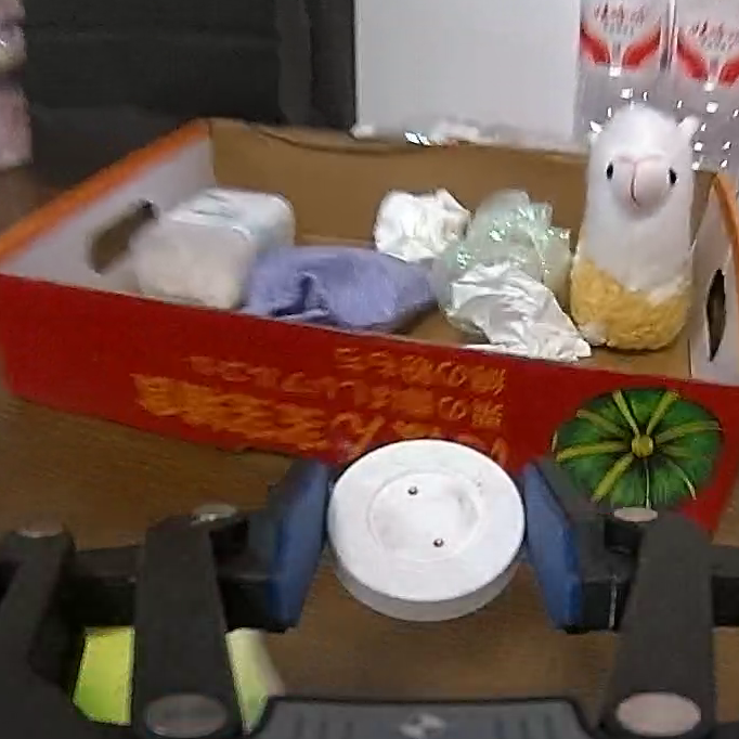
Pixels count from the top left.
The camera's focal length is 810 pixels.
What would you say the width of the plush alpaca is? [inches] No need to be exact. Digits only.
2

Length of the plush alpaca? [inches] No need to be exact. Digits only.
4

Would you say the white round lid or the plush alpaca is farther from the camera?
plush alpaca

